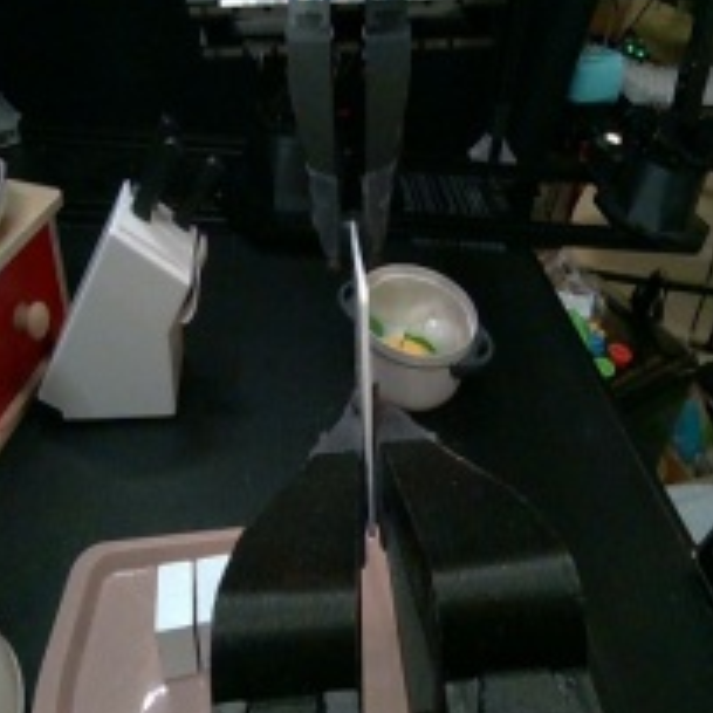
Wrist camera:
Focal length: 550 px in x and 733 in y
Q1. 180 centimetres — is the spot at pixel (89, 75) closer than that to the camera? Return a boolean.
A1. true

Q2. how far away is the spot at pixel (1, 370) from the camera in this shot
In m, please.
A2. It's about 0.400 metres away.

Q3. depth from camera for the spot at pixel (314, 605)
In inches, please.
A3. 2.9 inches or so.

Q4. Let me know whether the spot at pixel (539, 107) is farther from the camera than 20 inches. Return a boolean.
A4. true

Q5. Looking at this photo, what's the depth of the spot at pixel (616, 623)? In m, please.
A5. It's 0.382 metres away.

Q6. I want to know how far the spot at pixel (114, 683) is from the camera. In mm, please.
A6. It's 308 millimetres away.

